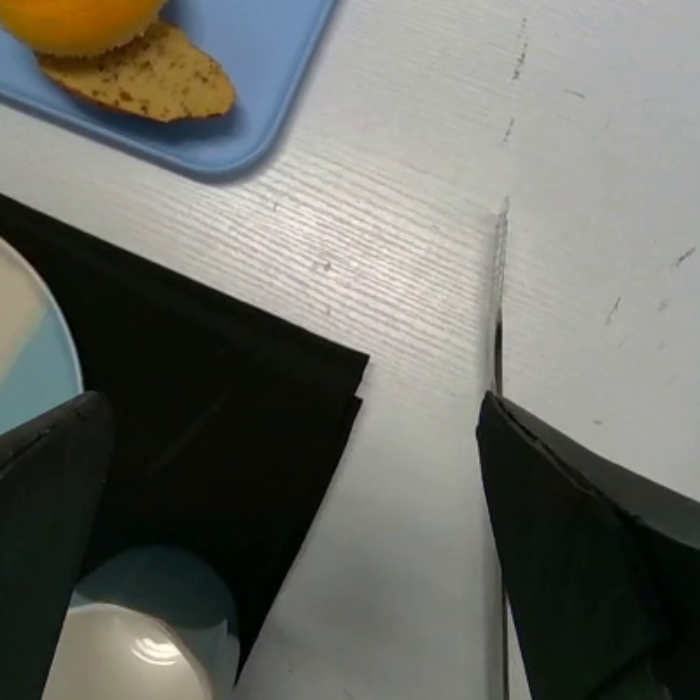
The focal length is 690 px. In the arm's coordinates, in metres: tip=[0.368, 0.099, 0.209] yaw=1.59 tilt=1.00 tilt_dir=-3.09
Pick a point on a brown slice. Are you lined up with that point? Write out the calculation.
Brown slice: pixel (160, 79)
Where the gripper would land if lowered vertically: (332, 409)
Gap right in the image ≈ -0.082 m
Gap up in the image ≈ 0.157 m
Image right, in the arm's axes = (cos(yaw), sin(yaw)) = (cos(1.59), sin(1.59)) = (-0.019, 1.000)
Image up, in the arm's axes = (-sin(yaw), cos(yaw)) = (-1.000, -0.019)
Move = gap right × image right + gap up × image up = -0.082 × (-0.019, 1.000) + 0.157 × (-1.000, -0.019) = (-0.155, -0.085) m
Target = tip + move = (0.368, 0.099) + (-0.155, -0.085) = (0.213, 0.014) m
Distance to move = √((-0.155)² + (-0.085)²) = 0.177 m
Lined up (within 0.02 m)? 0.177 ≥ 0.02, so no
